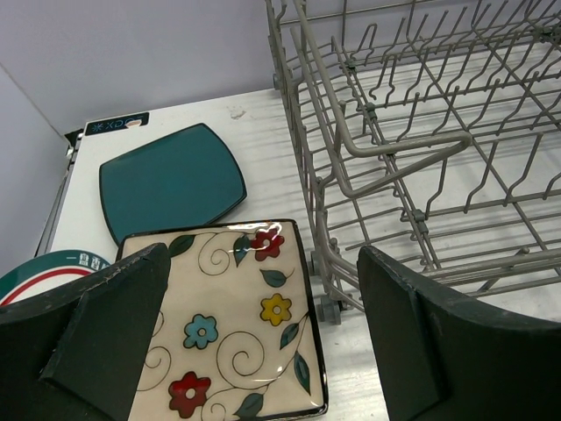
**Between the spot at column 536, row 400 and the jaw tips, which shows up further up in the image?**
the jaw tips

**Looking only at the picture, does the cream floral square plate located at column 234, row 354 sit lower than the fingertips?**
yes

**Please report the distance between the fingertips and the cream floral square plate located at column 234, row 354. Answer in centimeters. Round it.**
22 centimeters

